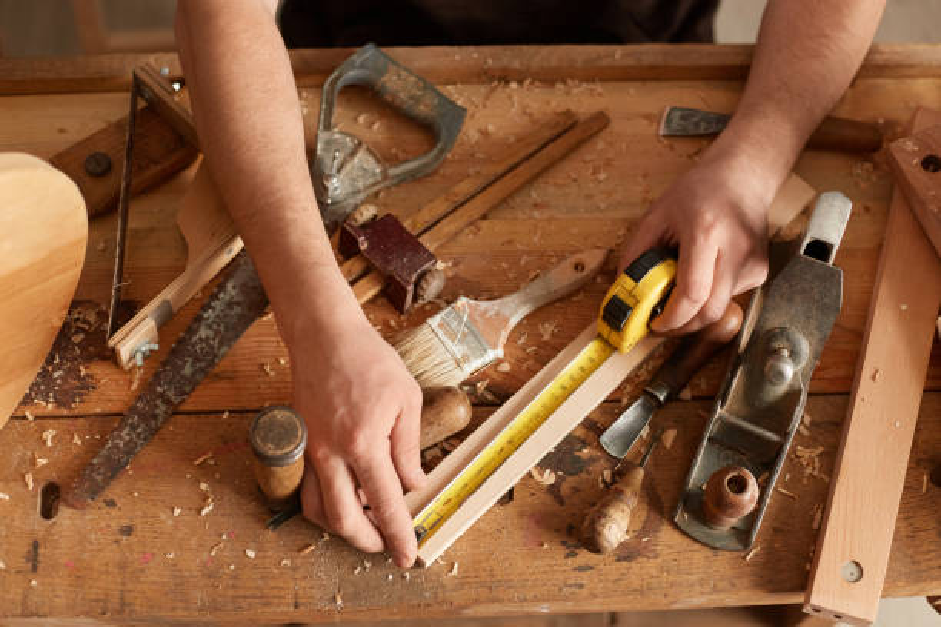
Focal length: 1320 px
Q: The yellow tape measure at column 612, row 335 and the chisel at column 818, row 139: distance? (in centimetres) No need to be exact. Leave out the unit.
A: 25
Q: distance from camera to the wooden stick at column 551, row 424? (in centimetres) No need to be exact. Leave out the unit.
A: 91
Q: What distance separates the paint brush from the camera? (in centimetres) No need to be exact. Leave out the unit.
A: 95
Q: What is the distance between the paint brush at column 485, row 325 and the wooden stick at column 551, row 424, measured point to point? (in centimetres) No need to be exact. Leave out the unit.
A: 9
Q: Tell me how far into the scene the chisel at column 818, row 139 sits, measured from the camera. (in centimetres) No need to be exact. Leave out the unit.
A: 104
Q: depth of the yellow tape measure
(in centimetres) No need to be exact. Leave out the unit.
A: 94
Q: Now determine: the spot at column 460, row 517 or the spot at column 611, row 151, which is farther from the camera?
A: spot at column 611, row 151
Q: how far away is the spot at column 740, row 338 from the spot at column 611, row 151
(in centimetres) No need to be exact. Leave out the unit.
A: 19
